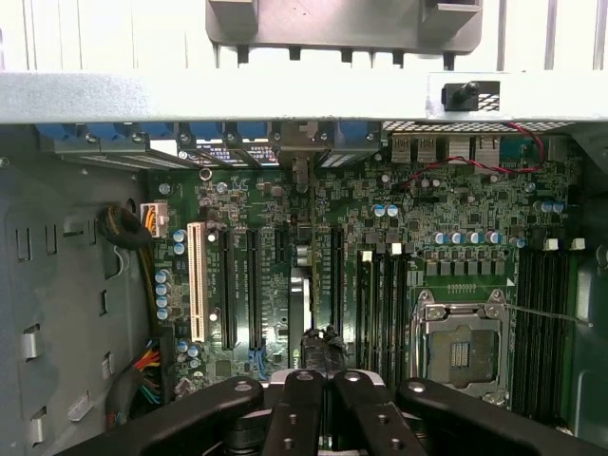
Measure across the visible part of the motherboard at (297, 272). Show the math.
Physical size ≈ 27.4 cm
Edge pixels: (156, 269), (519, 277)
Size in the image = √((519 - 156)² + (277 - 269)²) = 363 px
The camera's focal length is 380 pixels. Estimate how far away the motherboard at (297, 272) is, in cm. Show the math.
Distance = focal length × physical size / size in the image = 380 × 27.4 / 363 = 28.7 cm
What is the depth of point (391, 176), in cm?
27.3
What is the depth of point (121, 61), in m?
0.28
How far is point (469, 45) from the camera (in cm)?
28.3
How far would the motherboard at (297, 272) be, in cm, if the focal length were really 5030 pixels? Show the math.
Distance = focal length × physical size / size in the image = 5030 × 27.4 / 363 = 379.7 cm
